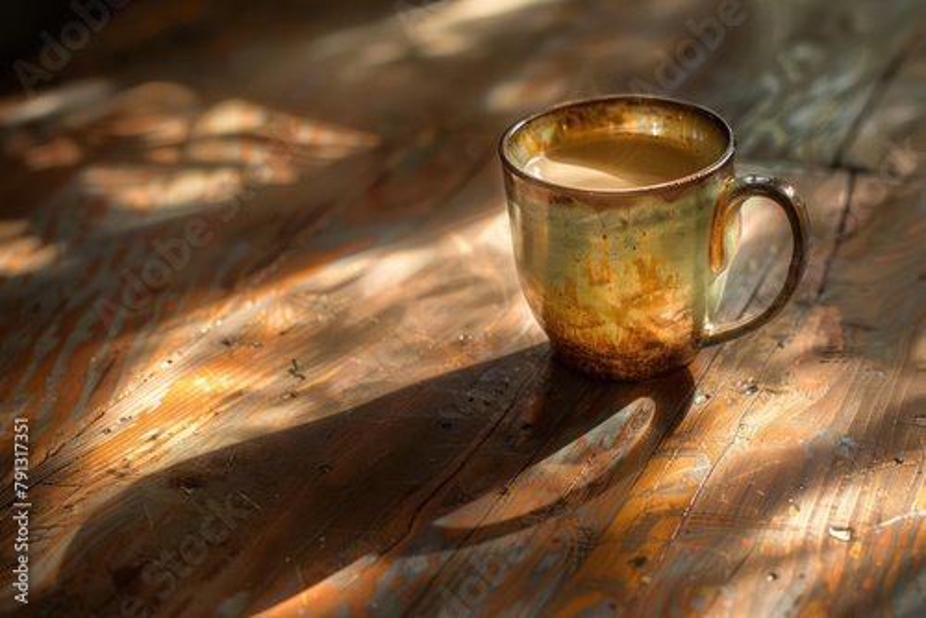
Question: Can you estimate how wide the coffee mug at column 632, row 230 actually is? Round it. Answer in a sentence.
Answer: It measures about 11 centimeters.

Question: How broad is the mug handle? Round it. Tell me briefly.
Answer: About 4 centimeters across.

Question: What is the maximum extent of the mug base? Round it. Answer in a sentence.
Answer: It comes to about 5 centimeters.

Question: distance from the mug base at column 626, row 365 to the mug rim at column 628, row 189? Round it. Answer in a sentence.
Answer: They're about 8 centimeters apart.

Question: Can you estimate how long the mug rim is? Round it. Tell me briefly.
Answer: around 9 centimeters

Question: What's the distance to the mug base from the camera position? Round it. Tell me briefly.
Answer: Looks like 66 centimeters.

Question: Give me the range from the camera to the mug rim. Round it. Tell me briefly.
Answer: Around 62 centimeters.

